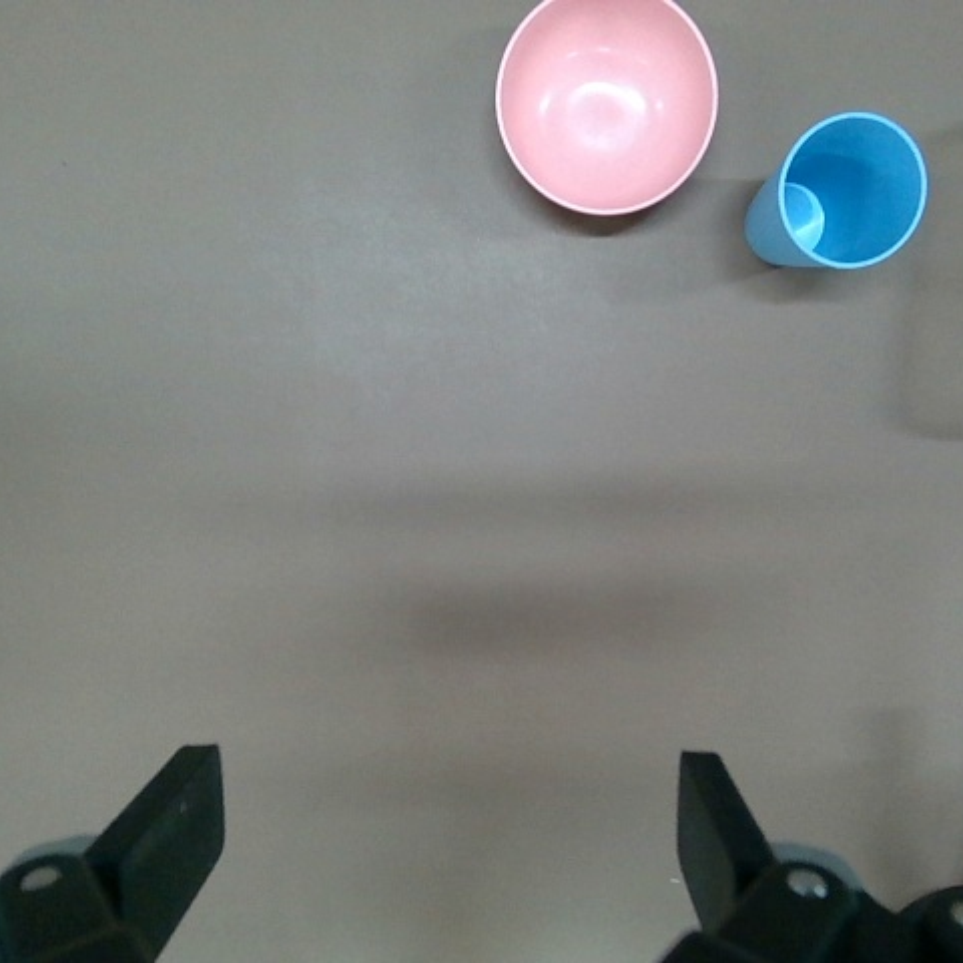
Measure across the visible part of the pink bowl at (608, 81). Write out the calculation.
Actual size ≈ 13.4 cm
Edge pixels: (496, 107), (715, 107)
Size in pixels = 715 - 496 = 219 px
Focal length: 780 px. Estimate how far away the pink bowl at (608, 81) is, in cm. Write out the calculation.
Distance from the camera = focal length * actual size / size in pixels = 780 * 13.4 / 219 = 47.7 cm
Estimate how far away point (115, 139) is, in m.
0.52
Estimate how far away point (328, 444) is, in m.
0.55
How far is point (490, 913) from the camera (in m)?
0.61
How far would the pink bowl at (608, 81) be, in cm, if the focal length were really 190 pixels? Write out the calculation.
Distance from the camera = focal length * actual size / size in pixels = 190 * 13.4 / 219 = 11.6 cm
